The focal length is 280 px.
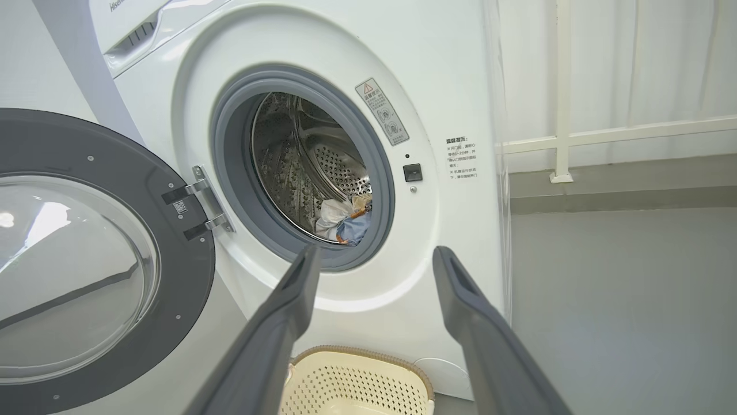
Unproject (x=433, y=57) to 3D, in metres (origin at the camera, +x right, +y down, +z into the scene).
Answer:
(0.062, -0.147, 0.275)

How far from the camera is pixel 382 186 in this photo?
14.90 inches

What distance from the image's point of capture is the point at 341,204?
0.610 meters

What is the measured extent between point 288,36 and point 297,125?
40.3 cm

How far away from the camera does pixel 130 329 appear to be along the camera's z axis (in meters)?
0.450

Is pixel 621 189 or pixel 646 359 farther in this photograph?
pixel 621 189

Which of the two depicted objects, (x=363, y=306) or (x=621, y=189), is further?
(x=621, y=189)

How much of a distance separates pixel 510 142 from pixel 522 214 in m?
0.267

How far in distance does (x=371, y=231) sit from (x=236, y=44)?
12.33 inches

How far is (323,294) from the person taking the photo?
52.8 centimetres

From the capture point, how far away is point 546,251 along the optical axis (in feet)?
2.744

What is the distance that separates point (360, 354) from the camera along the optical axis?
0.503m

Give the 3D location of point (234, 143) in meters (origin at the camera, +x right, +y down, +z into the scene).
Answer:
(-0.232, -0.109, 0.474)

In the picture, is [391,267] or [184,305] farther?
[184,305]

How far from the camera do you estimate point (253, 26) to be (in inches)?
13.34

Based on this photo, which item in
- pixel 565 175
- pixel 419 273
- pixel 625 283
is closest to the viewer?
pixel 419 273

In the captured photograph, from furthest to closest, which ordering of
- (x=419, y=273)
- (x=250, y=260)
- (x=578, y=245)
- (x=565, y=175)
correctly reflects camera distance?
(x=565, y=175), (x=578, y=245), (x=250, y=260), (x=419, y=273)

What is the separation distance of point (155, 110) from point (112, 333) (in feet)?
1.212

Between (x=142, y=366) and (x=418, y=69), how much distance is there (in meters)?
0.643

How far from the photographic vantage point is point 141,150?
43.0cm

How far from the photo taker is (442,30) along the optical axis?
262 mm

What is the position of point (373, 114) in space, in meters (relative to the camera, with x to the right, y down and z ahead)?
(0.004, -0.113, 0.340)

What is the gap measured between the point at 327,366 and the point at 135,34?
667 mm
